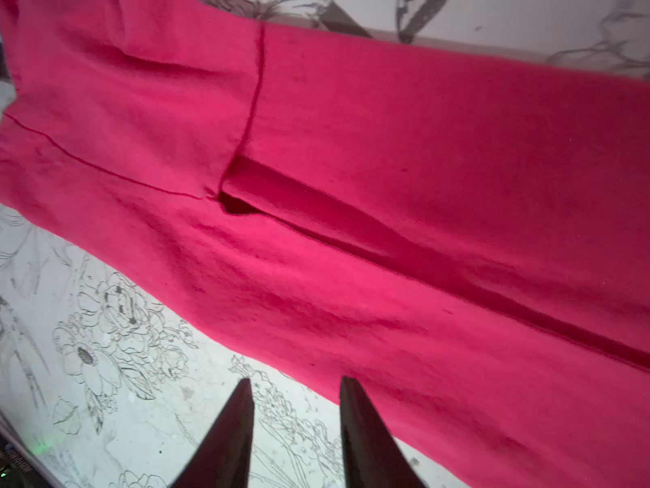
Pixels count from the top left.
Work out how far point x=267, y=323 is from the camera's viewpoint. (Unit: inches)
6.6 inches.

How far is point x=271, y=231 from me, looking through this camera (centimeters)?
15.6 centimeters.

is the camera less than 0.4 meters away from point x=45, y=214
Yes.

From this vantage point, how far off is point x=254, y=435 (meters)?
0.213 meters.

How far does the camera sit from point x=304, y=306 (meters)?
0.170 meters.

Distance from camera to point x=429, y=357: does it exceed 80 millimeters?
Yes.

